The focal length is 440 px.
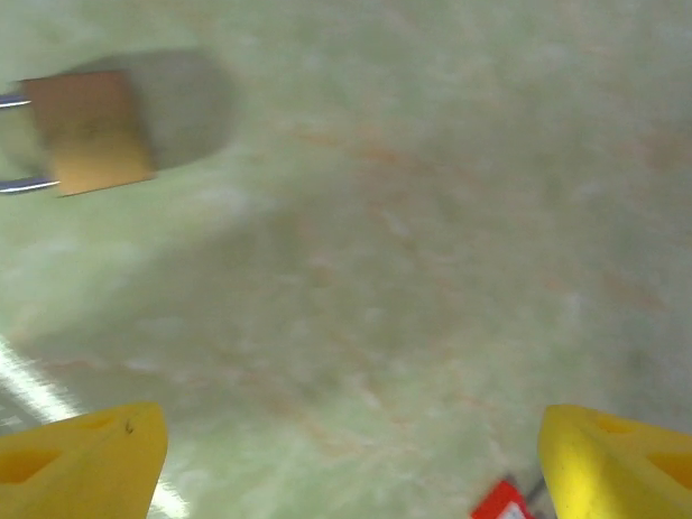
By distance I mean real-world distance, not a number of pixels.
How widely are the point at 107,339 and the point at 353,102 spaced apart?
18.6 cm

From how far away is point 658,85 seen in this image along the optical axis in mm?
400

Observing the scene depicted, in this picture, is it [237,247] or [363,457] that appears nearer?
[237,247]

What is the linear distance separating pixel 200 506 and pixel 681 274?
0.533m

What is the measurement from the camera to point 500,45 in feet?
0.996

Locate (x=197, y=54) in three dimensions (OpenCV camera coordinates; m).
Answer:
(-0.072, -0.100, 0.214)

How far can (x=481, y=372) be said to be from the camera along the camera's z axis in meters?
0.358

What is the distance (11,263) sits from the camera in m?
0.195

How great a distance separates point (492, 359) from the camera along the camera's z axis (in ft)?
1.188

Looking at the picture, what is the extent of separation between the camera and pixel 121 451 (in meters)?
0.077

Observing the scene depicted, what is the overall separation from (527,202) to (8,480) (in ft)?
1.147

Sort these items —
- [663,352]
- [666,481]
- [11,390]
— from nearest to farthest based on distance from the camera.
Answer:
[666,481] < [11,390] < [663,352]

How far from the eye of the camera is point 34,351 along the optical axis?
0.205 metres

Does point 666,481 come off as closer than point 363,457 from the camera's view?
Yes

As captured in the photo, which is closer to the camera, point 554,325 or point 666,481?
point 666,481

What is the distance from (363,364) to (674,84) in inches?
15.65

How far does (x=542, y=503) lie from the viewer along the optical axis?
44.1cm

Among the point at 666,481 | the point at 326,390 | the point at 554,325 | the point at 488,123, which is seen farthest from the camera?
the point at 554,325

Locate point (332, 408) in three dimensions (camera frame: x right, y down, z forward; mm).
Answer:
(-9, 100, 294)

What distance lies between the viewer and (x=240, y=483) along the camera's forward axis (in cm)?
27.1

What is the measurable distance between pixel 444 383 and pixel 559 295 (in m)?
0.139

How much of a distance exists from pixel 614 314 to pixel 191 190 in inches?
16.45

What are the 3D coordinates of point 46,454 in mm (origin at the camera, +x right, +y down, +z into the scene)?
(-47, 31, 69)
